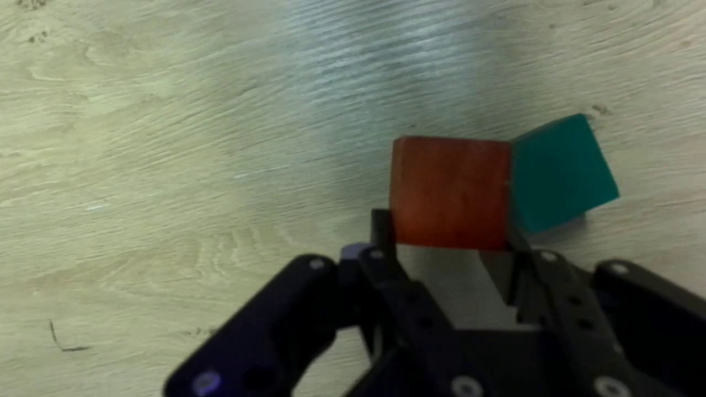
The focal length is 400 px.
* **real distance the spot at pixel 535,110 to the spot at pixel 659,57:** 7.8 centimetres.
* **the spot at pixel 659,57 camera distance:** 24.9 centimetres.
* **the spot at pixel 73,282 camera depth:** 31.5 centimetres.
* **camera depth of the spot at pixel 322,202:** 28.3 centimetres.
